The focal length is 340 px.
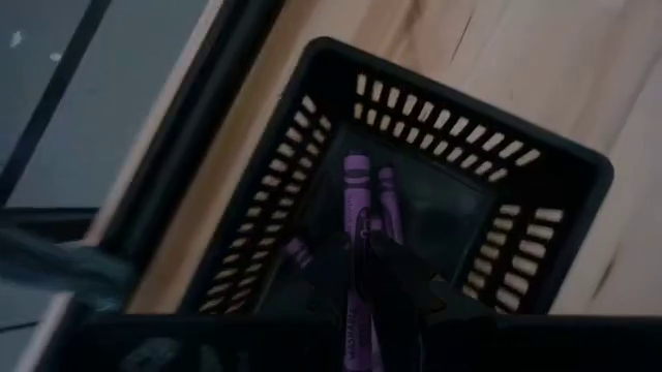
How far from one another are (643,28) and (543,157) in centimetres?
10.5

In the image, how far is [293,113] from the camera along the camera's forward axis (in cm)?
12.5

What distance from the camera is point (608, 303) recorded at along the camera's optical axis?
0.495 feet

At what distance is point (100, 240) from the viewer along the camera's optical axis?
16.3 cm

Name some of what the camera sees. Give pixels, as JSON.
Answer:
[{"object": "purple crayon", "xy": [356, 207]}]

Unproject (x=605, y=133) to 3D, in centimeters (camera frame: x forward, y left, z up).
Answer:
(15.5, -12.7, 2.6)

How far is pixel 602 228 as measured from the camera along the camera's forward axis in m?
0.153

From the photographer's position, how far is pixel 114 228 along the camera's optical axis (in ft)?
0.534

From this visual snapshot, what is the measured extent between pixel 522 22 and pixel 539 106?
0.043 metres

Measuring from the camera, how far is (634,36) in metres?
0.156

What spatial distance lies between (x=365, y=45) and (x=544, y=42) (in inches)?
3.42

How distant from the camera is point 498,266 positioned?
13.9 cm

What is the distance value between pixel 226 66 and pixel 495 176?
141 millimetres

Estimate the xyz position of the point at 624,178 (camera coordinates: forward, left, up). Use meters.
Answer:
(0.153, -0.134, 0.005)

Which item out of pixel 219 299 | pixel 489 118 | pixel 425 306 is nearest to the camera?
pixel 425 306

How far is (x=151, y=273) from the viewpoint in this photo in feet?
0.592

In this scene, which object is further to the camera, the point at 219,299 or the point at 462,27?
the point at 462,27

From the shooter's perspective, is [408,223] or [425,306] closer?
[425,306]
